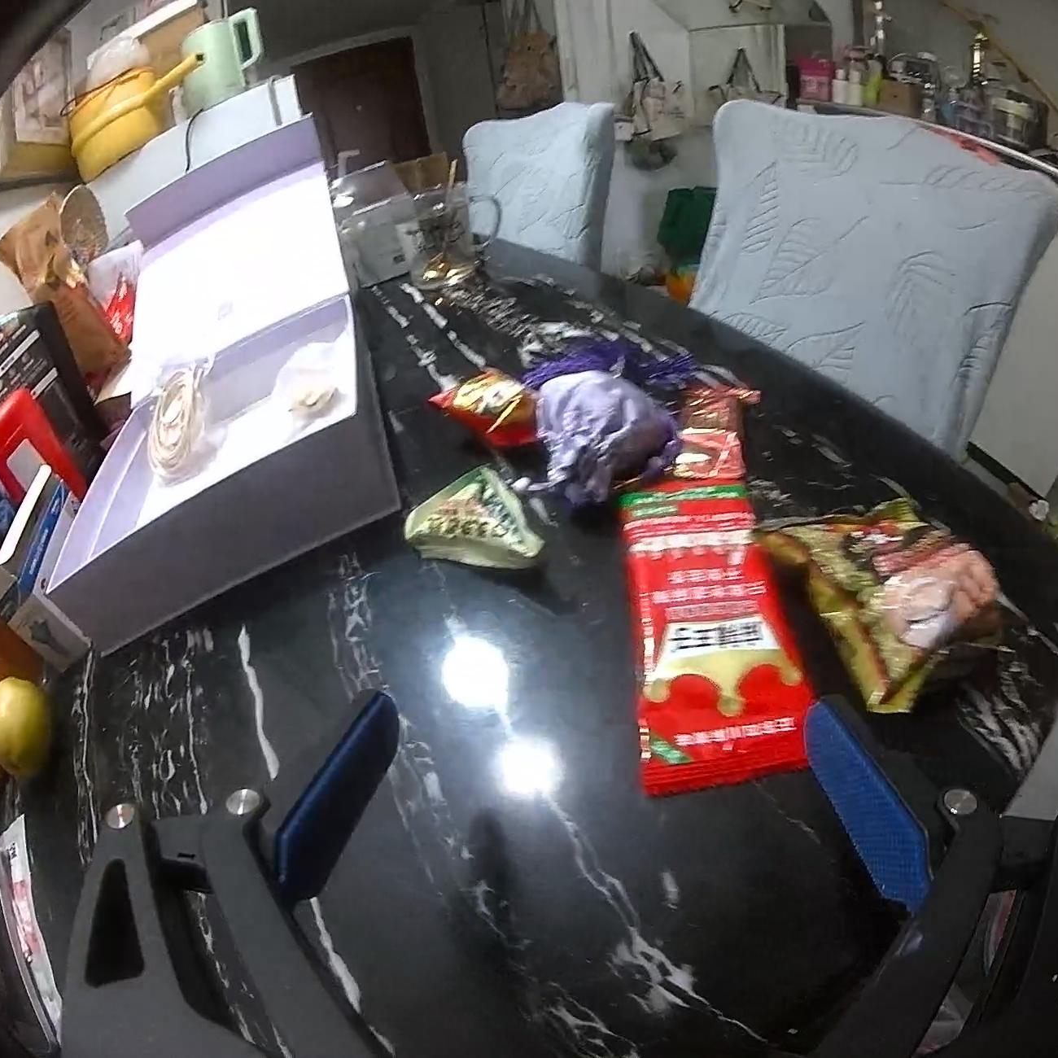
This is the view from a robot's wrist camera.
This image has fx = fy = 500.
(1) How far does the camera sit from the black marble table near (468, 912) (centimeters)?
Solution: 11.7 centimeters.
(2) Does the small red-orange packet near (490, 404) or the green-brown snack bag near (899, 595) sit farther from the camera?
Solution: The small red-orange packet.
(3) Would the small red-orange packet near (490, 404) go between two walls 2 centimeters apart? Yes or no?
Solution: No.
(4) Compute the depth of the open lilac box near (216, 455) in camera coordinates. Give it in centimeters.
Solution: 29.0 centimeters.
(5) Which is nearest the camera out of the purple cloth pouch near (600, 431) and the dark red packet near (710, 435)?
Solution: The purple cloth pouch.
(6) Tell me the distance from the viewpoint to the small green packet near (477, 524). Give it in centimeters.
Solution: 18.9 centimeters.
